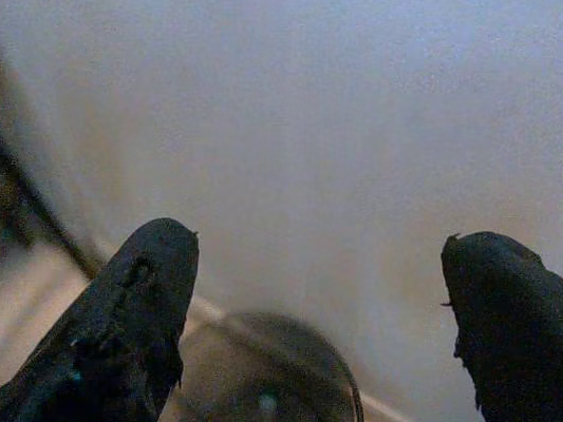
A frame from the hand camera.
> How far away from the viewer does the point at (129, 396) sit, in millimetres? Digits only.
66
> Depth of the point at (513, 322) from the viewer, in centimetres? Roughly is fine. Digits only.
7
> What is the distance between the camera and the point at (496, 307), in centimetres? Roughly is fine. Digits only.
8
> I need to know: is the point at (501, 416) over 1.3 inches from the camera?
yes
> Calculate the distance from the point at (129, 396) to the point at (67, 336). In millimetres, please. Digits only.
13
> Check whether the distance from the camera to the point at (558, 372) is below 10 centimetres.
yes
